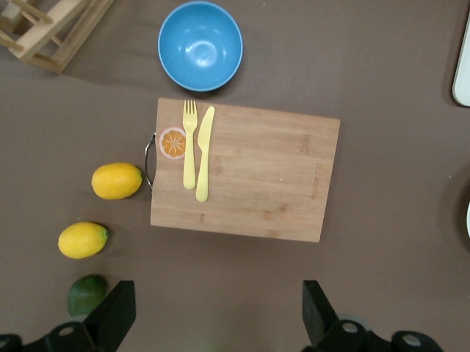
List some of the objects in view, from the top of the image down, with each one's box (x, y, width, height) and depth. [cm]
- wooden rack: [0, 0, 115, 73]; 46.9 cm
- blue bowl: [158, 1, 85, 91]; 48.8 cm
- wooden cutting board: [151, 98, 189, 144]; 52.9 cm
- yellow fork: [183, 100, 15, 89]; 50.4 cm
- yellow knife: [196, 106, 18, 96]; 51.2 cm
- yellow lemon: [91, 162, 52, 37]; 48.9 cm
- yellow lemon: [58, 222, 51, 37]; 50.4 cm
- green avocado: [67, 274, 40, 43]; 52.9 cm

